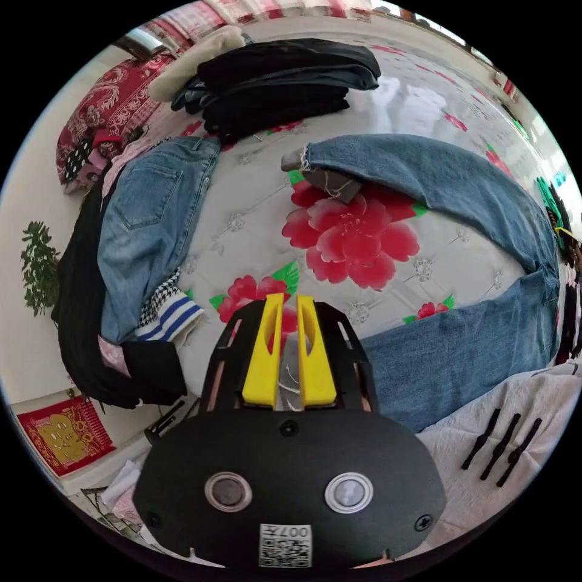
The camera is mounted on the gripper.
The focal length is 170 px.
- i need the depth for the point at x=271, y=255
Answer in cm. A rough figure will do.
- I'd estimate 24 centimetres.
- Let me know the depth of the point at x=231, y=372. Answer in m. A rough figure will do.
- Around 0.07 metres.
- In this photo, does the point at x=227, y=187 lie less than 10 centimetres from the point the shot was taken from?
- Nope.
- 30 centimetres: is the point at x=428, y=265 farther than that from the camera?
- Nope.
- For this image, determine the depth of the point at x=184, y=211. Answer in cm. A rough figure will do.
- The point at x=184, y=211 sits about 25 centimetres away.
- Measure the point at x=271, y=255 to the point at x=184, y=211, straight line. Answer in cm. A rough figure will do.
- Roughly 19 centimetres.
